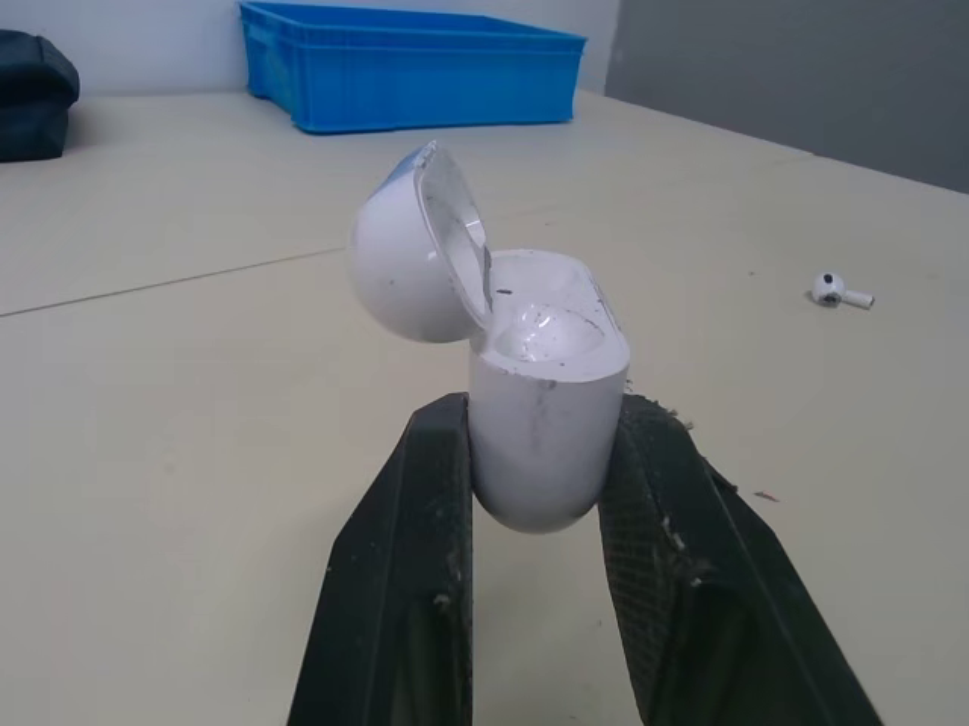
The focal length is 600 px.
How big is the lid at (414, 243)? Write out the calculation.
Actual size ≈ 2.2 cm
Opposite edges: (393, 173), (444, 341)
Size in the image = √((444 - 393)² + (341 - 173)²) = 176 px
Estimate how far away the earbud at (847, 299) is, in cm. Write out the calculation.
Actual size ≈ 3.1 cm
Opposite edges: (815, 283), (867, 309)
Size in the image = √((867 - 815)² + (309 - 283)²) = 58 px
Depth = focal length × actual size / size in the image = 600 × 3.1 / 58 = 32.1 cm
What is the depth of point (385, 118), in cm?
52.1
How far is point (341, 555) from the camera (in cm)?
6.3
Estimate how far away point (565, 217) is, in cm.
38.1
